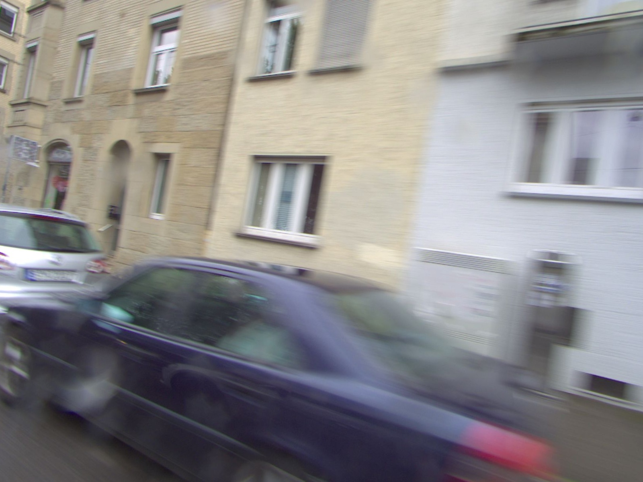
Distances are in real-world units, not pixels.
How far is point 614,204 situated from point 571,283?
1.16 m

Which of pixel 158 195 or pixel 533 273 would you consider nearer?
pixel 533 273

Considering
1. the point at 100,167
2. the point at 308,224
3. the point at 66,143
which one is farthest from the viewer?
the point at 66,143

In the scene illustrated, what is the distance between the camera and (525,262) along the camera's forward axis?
5501 millimetres

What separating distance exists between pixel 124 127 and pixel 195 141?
293 centimetres

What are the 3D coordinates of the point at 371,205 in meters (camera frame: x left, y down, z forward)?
(-0.85, -0.58, 6.78)

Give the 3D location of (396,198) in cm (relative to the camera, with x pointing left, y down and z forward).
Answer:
(-124, -68, 654)

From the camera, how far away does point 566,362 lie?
508cm

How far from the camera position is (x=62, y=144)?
508 inches

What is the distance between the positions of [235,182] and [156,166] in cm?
297

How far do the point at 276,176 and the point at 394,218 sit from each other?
2821 millimetres

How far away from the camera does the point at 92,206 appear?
442 inches

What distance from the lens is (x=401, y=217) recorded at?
6454mm

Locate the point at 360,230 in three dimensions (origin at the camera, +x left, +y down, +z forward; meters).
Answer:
(-0.67, -0.17, 6.81)

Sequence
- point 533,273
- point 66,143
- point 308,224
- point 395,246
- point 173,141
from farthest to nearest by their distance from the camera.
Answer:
point 66,143
point 173,141
point 308,224
point 395,246
point 533,273

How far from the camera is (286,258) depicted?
756 centimetres

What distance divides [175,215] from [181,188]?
0.65m

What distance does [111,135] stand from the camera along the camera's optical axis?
36.6 ft

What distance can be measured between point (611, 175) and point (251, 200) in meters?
6.20

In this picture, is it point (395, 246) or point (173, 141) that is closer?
point (395, 246)

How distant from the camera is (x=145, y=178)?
10.1 m

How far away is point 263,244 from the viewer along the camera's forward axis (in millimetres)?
7892

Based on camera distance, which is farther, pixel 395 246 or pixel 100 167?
pixel 100 167
